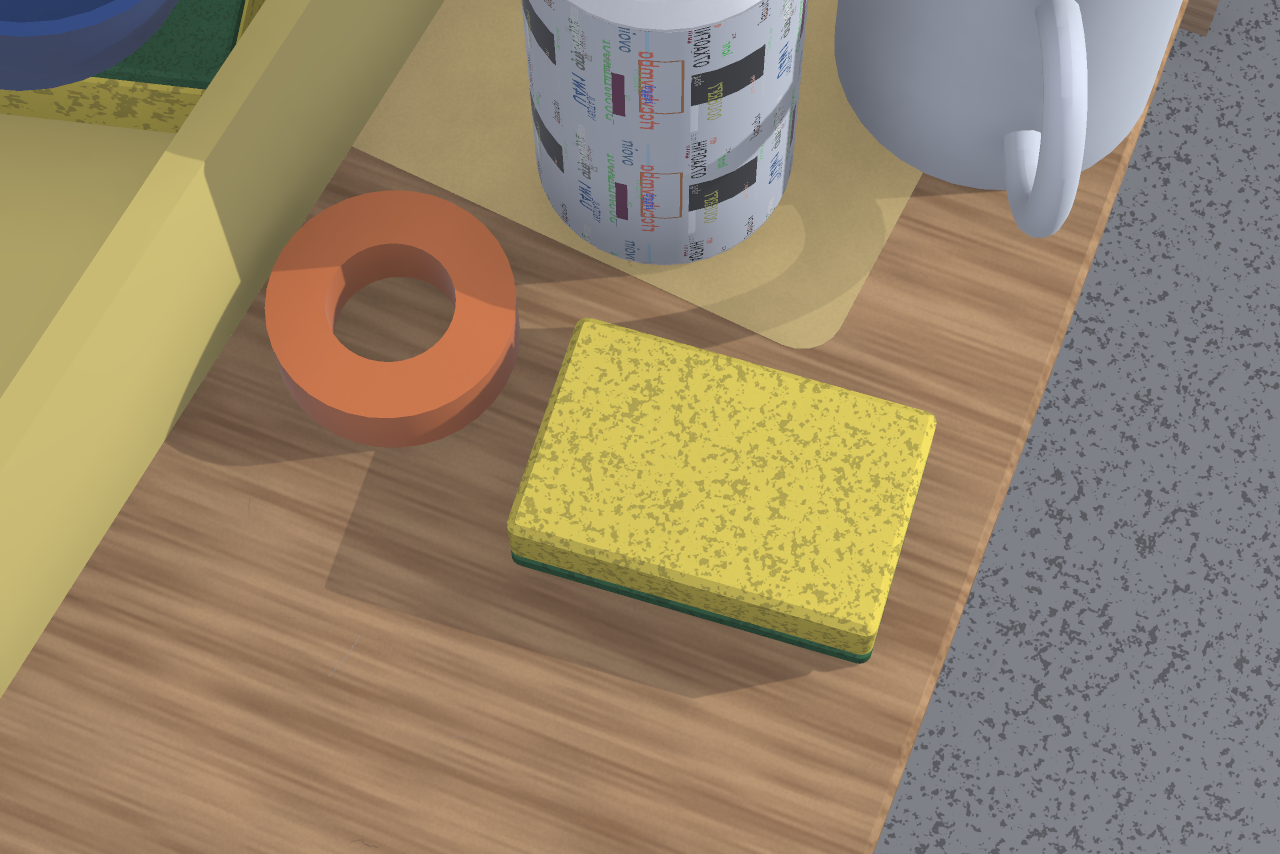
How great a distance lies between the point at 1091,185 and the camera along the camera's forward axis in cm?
67.3

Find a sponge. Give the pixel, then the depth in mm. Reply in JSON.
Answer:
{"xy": [721, 489], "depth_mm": 616}

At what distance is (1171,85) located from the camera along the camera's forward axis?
5.322ft

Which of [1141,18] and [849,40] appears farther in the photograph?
[849,40]

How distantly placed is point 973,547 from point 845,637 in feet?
0.154

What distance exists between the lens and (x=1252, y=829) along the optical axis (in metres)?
1.444

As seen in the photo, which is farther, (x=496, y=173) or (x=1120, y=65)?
(x=496, y=173)

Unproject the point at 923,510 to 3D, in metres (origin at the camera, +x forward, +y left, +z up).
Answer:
(0.640, -0.069, -0.020)

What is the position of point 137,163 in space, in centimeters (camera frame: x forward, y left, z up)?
(67.4, 12.9, 6.8)

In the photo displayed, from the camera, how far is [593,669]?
2.051 feet

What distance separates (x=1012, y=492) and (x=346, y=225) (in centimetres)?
92.2

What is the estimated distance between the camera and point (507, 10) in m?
0.694

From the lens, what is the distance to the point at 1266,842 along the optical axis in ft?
4.729

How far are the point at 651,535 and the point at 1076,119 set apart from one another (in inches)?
5.36

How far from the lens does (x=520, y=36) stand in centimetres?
69.1

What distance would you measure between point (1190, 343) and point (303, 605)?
1014 millimetres

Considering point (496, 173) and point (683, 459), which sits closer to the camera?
point (683, 459)

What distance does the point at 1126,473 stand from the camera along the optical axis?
1.525 m
